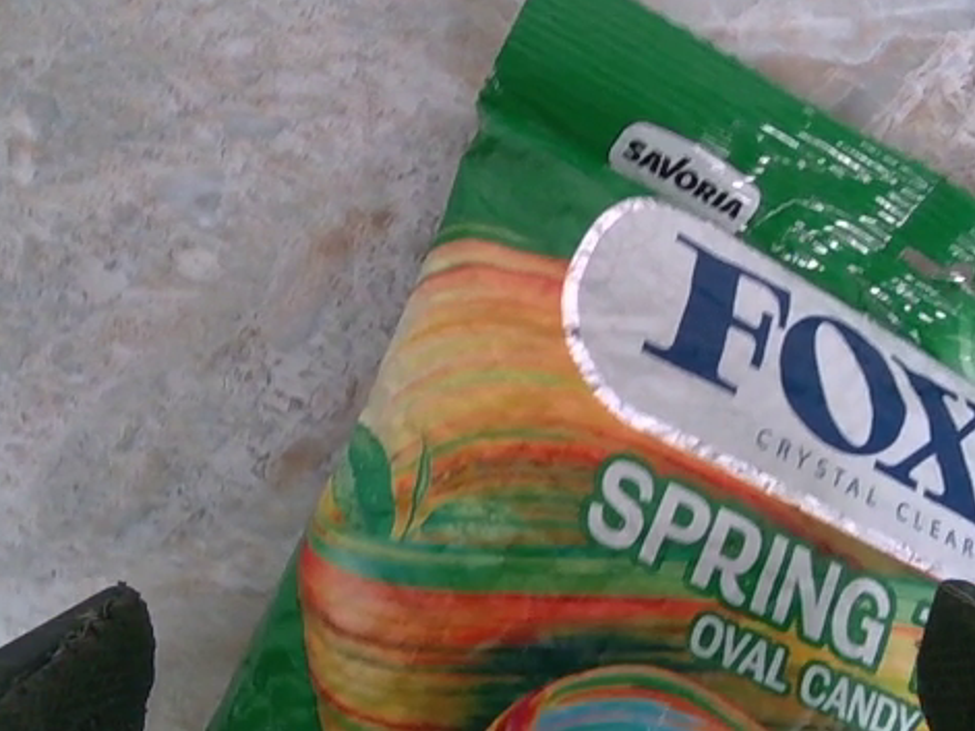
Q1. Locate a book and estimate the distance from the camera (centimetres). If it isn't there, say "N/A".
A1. N/A

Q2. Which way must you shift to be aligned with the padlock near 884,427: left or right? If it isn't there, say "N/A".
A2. N/A

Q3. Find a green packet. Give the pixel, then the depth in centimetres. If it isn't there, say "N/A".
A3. 694,471, 10.2 centimeters

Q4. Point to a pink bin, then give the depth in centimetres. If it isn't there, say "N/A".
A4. N/A

